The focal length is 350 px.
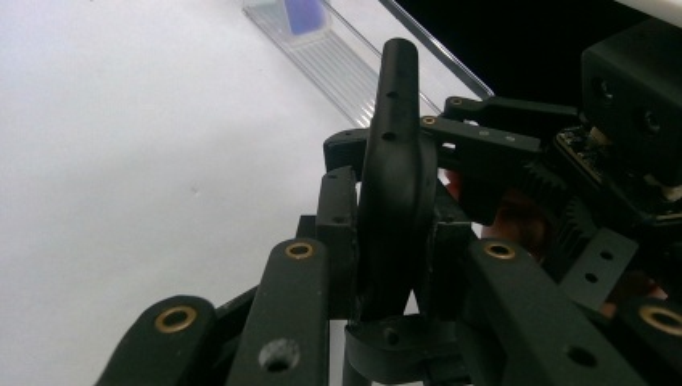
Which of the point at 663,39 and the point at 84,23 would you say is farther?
the point at 84,23

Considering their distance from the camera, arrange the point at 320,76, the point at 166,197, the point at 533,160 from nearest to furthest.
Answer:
the point at 533,160 < the point at 166,197 < the point at 320,76

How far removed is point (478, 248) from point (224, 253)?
184mm

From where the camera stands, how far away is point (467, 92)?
470mm

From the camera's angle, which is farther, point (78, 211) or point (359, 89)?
point (359, 89)

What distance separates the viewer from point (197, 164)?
0.25 m

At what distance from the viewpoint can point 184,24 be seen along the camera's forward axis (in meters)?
0.32

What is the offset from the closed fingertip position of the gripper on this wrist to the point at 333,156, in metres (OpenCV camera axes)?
(-0.013, -0.017, 0.038)

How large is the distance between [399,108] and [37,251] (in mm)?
203

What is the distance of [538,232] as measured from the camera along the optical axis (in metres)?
0.16

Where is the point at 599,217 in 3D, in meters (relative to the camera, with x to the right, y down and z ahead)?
(0.083, 0.008, 0.112)

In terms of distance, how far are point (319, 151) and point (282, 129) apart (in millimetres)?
37

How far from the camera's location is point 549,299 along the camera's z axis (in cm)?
5.6

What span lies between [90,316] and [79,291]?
0.01 meters

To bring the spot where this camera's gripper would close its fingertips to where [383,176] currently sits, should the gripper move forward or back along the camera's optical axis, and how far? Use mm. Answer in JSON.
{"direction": "back", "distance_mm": 33}

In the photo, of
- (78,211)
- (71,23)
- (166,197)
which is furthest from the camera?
(71,23)

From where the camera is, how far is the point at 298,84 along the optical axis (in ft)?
1.11

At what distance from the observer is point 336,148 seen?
0.482 ft

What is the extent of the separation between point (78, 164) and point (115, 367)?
0.709ft

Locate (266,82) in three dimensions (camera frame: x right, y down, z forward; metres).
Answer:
(-0.069, -0.102, 0.322)

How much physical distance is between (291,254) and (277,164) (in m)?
0.21

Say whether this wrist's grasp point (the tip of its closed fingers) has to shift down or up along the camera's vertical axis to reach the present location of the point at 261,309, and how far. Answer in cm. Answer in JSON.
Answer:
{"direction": "down", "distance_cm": 1.7}

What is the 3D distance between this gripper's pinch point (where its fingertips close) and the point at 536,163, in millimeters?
70

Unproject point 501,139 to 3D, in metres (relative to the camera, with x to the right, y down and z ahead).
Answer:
(0.064, -0.022, 0.139)

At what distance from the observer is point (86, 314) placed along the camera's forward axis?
0.18 metres

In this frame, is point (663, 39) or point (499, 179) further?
point (499, 179)

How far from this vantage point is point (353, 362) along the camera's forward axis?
0.09 m
